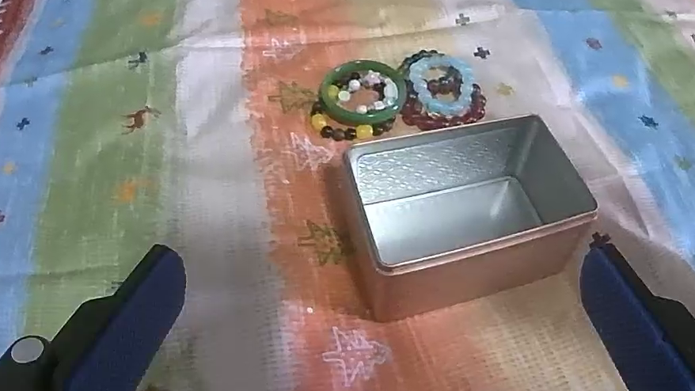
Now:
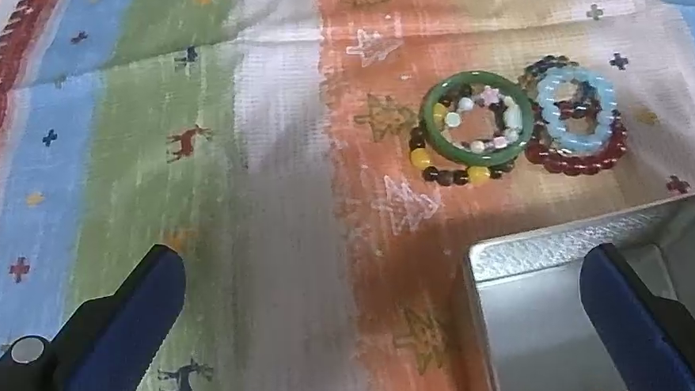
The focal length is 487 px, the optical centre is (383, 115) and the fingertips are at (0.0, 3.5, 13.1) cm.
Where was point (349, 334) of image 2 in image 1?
[264, 239]
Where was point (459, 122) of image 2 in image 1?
[349, 97]
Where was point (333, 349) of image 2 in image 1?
[252, 253]
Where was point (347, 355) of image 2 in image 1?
[262, 255]
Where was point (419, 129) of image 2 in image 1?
[318, 103]
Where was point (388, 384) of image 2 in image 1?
[295, 271]
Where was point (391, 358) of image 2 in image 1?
[297, 253]
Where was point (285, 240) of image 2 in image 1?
[215, 181]
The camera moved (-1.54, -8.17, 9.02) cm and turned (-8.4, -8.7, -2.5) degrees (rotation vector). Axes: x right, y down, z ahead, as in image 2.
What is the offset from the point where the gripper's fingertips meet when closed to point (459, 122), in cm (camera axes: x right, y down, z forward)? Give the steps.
Same point in image 1: (349, 97)
Lens distortion: small
Without the rotation = (349, 97) rotated by (8.4, 8.7, 2.5) degrees = (426, 25)
Shift in y = 25 − 122 = -97 px
Pixels from centre = 25 − 115 = -90 px
Depth = (focal length × move down − pixels from centre × move ahead) ÷ shift = (487 × (-8.17) − (-90) × 9.02) ÷ (-97) = (-3978.79 − (-811.8)) ÷ (-97) = -3166.99 ÷ (-97) = 32.6 cm
Right of the camera = (x − centre x) × depth ÷ focal length = (459 − 383) × 32.6 ÷ 487 = 5.1 cm
Down from the camera = (y − centre y) × depth ÷ focal length = (122 − 115) × 32.6 ÷ 487 = 0.5 cm
From the fingertips = (right, down, depth) − fingertips = (5.1, 0.5, 32.6) − (0.0, 3.5, 13.1) = (5.1, -3.0, 19.5) cm
Would closing now pinch that exact spot? no
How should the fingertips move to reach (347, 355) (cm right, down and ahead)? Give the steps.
Same point in image 1: (262, 255)
Lens distortion: too large to triangulate
Estimated depth ≈ 23.0 cm
Right of the camera ≈ -1.9 cm
Down from the camera ≈ 12.5 cm
From the fingertips = (right, down, depth) − fingertips = (-1.9, 12.5, 23.0) − (0.0, 3.5, 13.1) = (-1.9, 9.0, 9.9) cm
Would closing now pinch that exact spot? no
